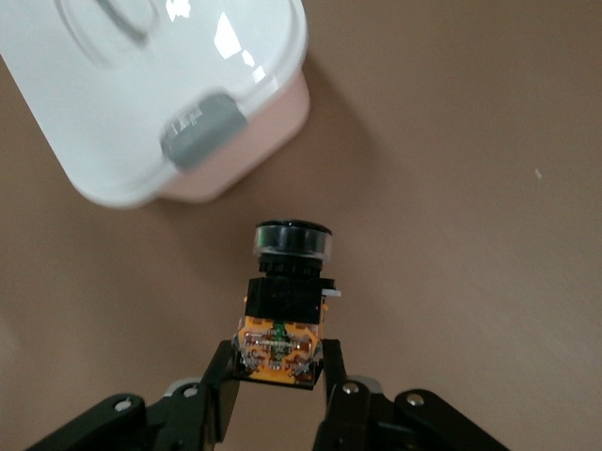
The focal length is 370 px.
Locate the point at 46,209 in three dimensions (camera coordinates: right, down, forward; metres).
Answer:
(-0.348, -0.023, 0.488)

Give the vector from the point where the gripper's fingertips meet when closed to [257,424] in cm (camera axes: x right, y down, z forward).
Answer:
(-3.9, 15.4, 22.7)

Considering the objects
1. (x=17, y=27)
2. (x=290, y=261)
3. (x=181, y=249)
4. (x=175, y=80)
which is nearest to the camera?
(x=290, y=261)

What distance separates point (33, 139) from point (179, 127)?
37.4 cm

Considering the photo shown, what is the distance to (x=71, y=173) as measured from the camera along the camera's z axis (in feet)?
0.988

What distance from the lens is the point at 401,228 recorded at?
0.377 m

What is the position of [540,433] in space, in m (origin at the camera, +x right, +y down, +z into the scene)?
(0.216, 0.189, 0.329)

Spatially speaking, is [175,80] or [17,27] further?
[17,27]

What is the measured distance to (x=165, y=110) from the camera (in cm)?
28.0

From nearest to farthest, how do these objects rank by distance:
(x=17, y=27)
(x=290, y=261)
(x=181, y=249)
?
(x=290, y=261) < (x=17, y=27) < (x=181, y=249)

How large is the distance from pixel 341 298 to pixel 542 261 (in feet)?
0.641

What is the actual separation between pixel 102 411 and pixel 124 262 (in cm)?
38.2

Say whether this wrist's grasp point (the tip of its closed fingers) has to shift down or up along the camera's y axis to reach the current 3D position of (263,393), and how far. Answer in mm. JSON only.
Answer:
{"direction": "down", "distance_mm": 120}

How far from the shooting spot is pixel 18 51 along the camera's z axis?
32.8cm

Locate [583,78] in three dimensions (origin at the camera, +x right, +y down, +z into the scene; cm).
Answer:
(27.3, -14.5, 35.1)

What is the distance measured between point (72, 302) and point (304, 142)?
35.7 centimetres

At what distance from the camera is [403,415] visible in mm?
104

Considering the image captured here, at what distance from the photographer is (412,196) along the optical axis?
1.239 feet

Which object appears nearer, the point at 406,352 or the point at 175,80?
the point at 175,80

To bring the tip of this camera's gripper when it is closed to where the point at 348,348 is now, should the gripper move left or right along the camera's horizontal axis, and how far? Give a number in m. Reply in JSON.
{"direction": "right", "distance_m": 0.058}

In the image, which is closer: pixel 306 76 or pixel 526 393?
pixel 526 393

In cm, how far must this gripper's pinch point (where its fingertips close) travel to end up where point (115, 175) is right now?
20.9

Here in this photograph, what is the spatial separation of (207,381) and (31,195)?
1.686 ft

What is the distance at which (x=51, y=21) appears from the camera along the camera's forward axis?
0.321 metres

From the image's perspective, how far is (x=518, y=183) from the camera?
13.97 inches

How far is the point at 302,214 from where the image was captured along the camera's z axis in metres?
0.403

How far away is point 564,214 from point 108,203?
0.409m
